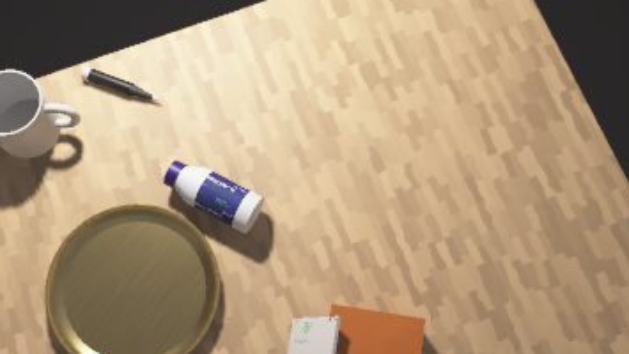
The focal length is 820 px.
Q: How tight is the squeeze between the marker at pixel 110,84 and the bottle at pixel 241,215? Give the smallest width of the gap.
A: About 3 inches.
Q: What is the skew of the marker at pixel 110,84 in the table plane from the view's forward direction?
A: About 71 deg.
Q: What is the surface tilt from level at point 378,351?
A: About 0 deg.
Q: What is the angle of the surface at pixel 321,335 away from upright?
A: About 35 deg.
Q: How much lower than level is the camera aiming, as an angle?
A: About 72 deg.
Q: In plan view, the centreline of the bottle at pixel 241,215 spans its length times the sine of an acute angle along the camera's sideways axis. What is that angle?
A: About 64 deg.
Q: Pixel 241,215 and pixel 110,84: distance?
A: About 9 inches.
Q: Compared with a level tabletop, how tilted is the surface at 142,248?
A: About 0 deg.
